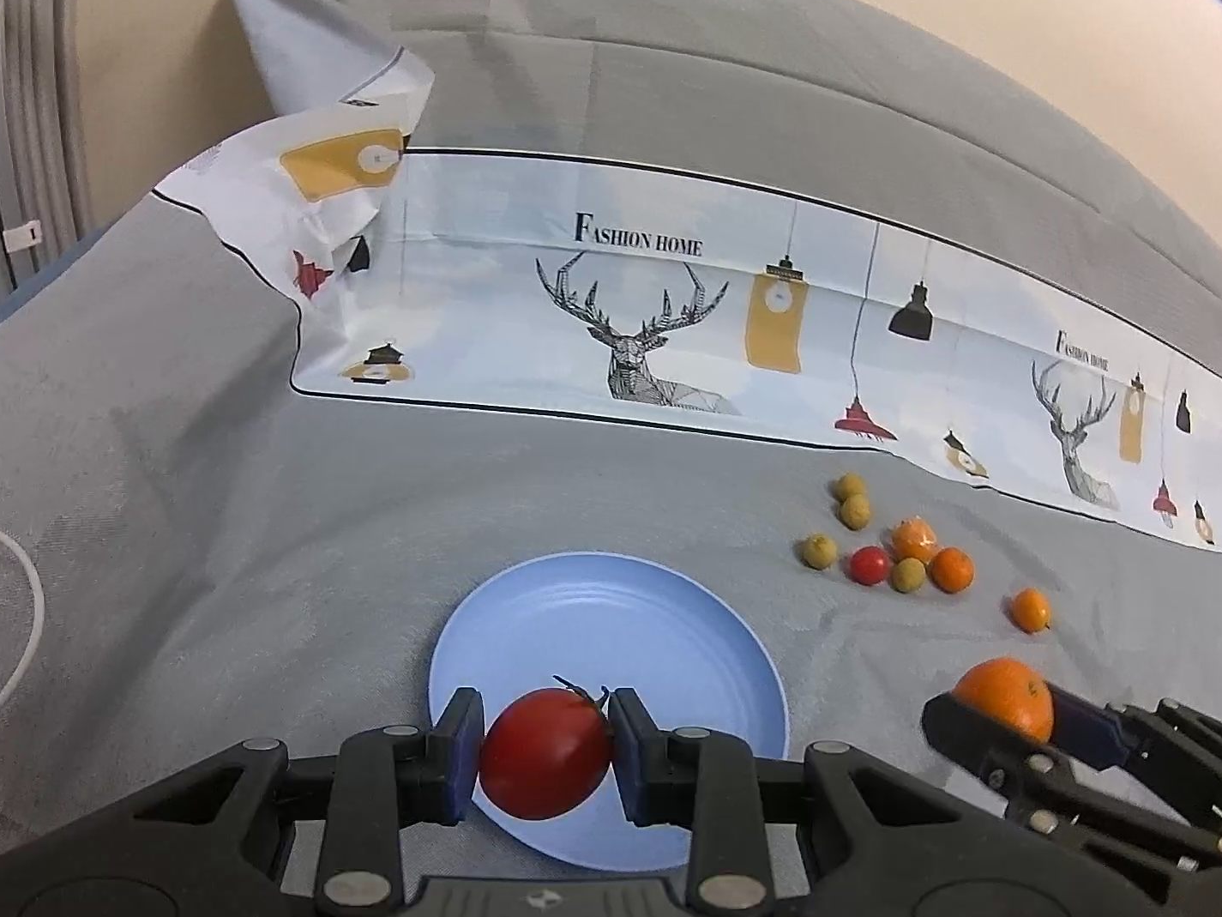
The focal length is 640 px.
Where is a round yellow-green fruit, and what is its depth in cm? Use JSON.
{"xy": [817, 551], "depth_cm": 44.0}
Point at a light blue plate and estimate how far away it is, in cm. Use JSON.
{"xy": [593, 620], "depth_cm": 37.6}
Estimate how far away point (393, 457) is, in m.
0.453
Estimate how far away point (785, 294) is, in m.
0.582
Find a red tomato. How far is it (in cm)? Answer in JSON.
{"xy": [546, 752], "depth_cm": 12.8}
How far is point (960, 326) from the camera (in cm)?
57.9
